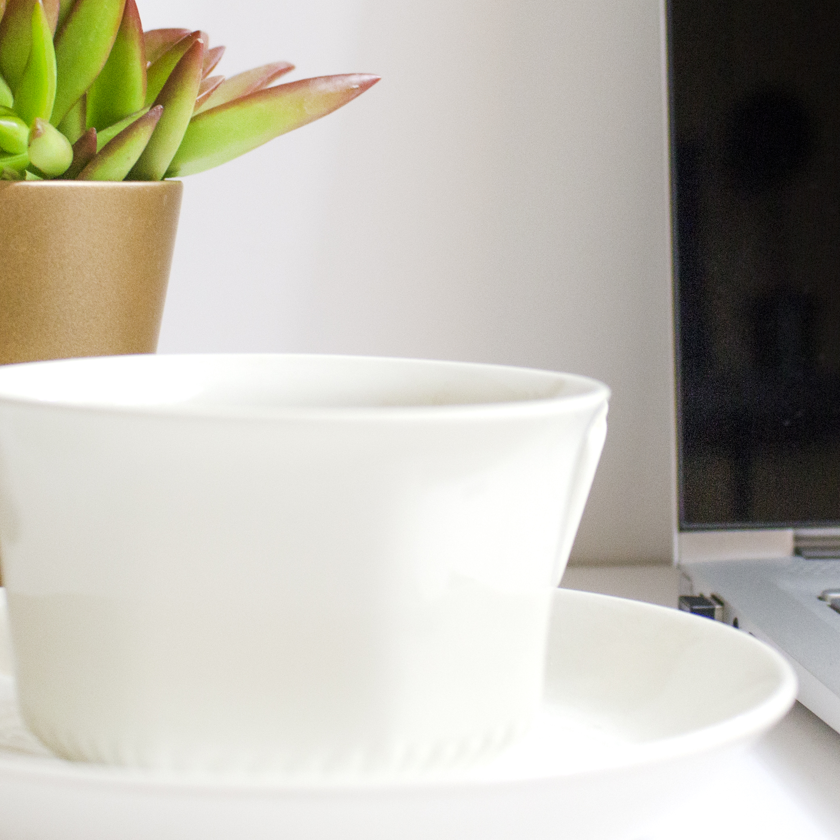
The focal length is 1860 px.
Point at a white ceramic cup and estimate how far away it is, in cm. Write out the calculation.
Pixel: (280, 554)
Edges: (1, 559), (565, 554)
Apparent size = √((565 - 1)² + (559 - 554)²) = 564 px
True size ≈ 7.9 cm
Distance from the camera = focal length × true size / apparent size = 1860 × 7.9 / 564 = 26.1 cm
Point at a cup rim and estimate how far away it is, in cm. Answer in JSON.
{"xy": [457, 410], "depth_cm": 26.0}
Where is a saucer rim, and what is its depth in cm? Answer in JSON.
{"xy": [290, 791], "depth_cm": 23.6}
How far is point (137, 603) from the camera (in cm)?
26.1
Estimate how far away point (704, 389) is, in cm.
47.2
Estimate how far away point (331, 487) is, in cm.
25.6
